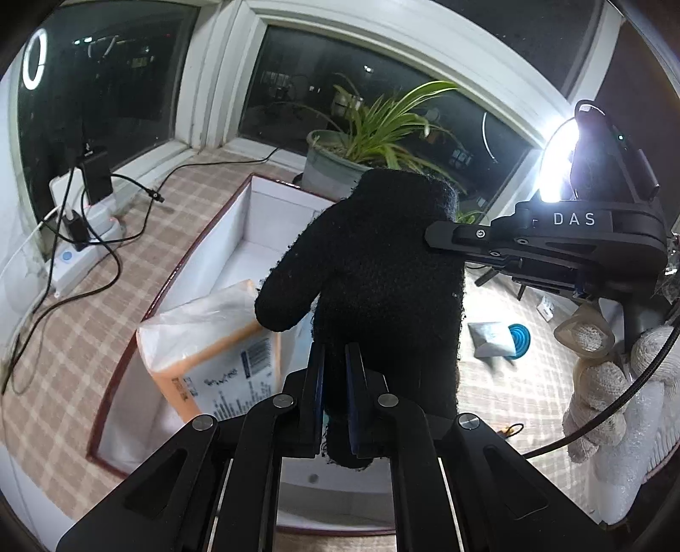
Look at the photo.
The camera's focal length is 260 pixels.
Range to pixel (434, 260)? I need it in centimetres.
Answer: 15.0
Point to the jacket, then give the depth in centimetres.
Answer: No jacket in view
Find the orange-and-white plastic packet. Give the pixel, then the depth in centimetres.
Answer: (203, 348), 12.0 cm
